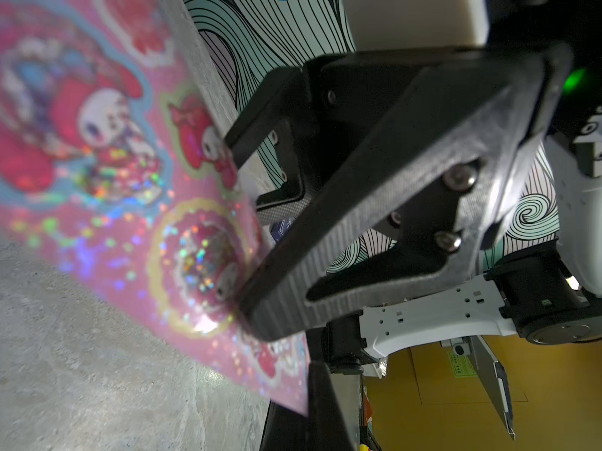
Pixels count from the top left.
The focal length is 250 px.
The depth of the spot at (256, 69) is 0.51 m.
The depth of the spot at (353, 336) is 0.41 m.
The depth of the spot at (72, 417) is 0.18 m.
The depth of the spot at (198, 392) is 0.27 m.
